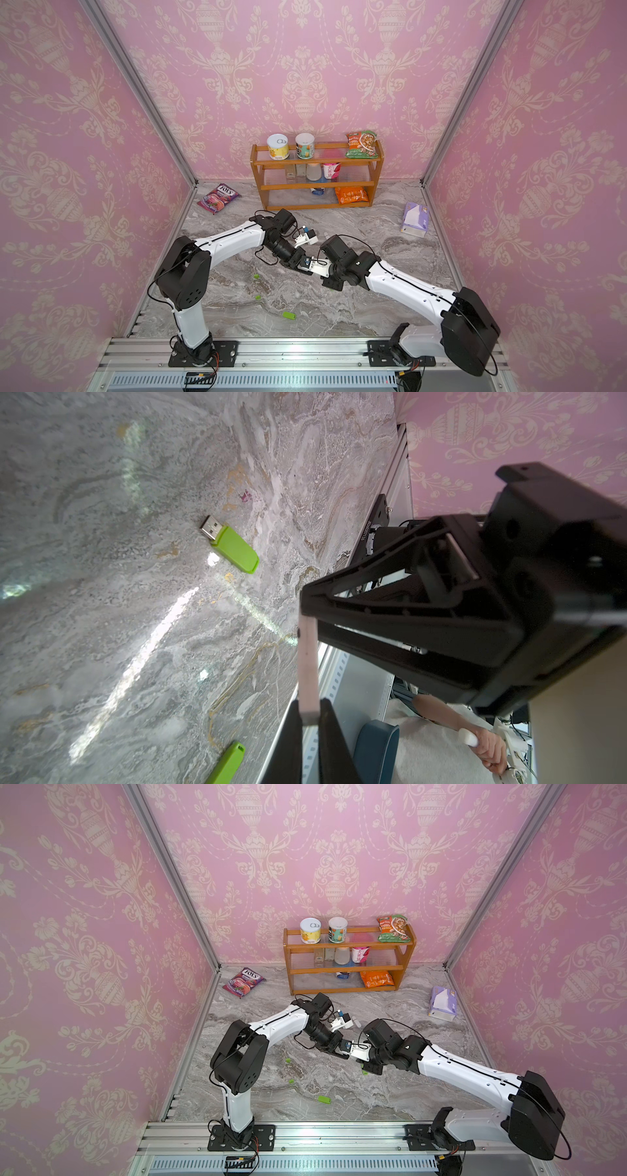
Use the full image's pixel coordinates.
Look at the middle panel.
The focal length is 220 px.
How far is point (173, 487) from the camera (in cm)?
14.0
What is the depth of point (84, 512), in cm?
10.9
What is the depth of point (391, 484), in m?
0.49
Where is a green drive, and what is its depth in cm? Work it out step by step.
Position in the image: (232, 548)
Opposite edges: (204, 521), (256, 568)
Size in the image = √((256 - 204)² + (568 - 521)²) = 70 px
Real size ≈ 5.4 cm
Distance from the camera = focal length × real size / size in the image = 220 × 5.4 / 70 = 17.0 cm
